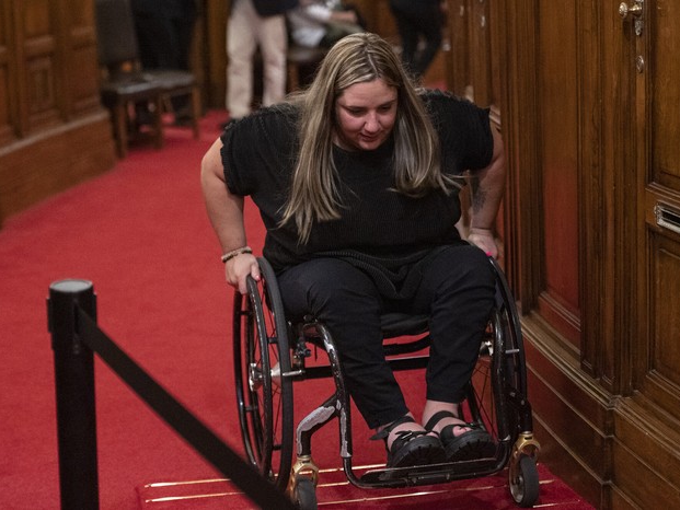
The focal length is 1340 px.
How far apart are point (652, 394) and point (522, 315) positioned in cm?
77

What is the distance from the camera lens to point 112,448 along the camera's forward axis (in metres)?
3.61

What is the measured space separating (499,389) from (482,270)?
10.3 inches

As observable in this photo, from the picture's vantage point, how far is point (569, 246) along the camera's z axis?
10.9 ft

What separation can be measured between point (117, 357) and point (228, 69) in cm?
671

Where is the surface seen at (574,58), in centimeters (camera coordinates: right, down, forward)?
(55, -46, 315)

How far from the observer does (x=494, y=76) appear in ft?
13.9

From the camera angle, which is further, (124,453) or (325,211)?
(124,453)

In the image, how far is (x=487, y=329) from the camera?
3.34m

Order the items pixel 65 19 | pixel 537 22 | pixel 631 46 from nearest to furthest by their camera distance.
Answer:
pixel 631 46 < pixel 537 22 < pixel 65 19

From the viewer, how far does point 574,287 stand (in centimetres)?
331

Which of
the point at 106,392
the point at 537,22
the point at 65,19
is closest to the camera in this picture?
the point at 537,22

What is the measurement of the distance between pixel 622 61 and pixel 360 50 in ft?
1.85

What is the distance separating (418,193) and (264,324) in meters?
0.48

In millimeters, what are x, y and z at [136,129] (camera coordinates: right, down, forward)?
(-1261, -776, 8269)

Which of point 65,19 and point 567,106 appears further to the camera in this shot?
point 65,19

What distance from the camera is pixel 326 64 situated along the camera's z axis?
9.71 feet

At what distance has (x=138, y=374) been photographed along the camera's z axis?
2.08 metres

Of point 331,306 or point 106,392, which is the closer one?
point 331,306

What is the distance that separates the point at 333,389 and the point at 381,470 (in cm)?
126

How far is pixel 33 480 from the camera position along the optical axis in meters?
3.39

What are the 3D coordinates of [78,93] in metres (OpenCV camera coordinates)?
(-1.40, -0.86, 7.14)

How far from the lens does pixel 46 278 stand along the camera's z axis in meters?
5.35
